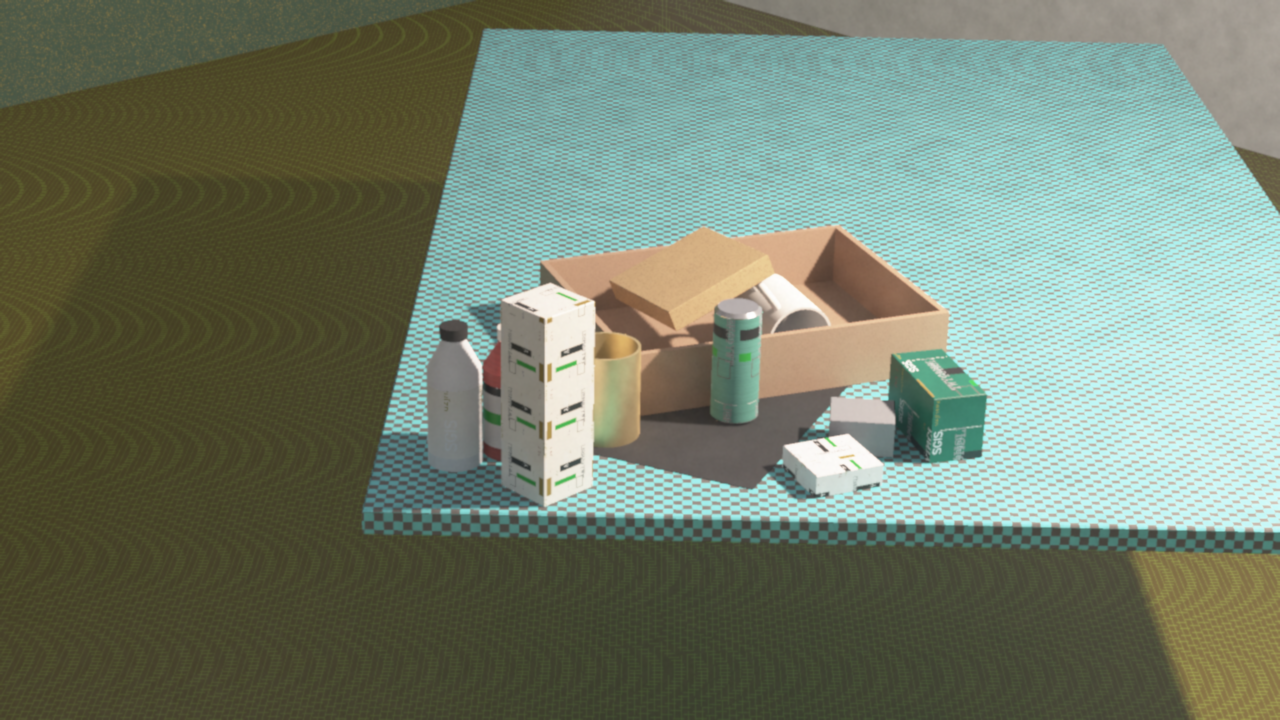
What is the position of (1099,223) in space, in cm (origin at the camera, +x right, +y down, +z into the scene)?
(63.0, -18.7, 320.6)

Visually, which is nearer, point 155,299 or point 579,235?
point 579,235

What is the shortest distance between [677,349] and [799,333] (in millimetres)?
149

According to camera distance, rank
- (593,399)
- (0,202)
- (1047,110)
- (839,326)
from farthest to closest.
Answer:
1. (0,202)
2. (1047,110)
3. (839,326)
4. (593,399)

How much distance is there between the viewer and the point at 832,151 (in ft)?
11.356

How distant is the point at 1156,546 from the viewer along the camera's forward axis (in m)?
2.407

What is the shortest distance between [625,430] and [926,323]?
1.324 ft

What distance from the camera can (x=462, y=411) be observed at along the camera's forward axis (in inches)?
96.62

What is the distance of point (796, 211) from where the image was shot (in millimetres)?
3226

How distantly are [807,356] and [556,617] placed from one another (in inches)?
38.97

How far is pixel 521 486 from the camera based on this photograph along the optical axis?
2.430m

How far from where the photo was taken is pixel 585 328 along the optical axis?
2.372 m

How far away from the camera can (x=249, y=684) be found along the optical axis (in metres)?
3.328

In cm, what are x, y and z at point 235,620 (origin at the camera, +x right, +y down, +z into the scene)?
(-60.4, 38.9, 349.0)

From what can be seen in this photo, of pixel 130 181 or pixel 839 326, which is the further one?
pixel 130 181

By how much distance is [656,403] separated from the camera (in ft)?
8.582

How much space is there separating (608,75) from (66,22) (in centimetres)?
240.6
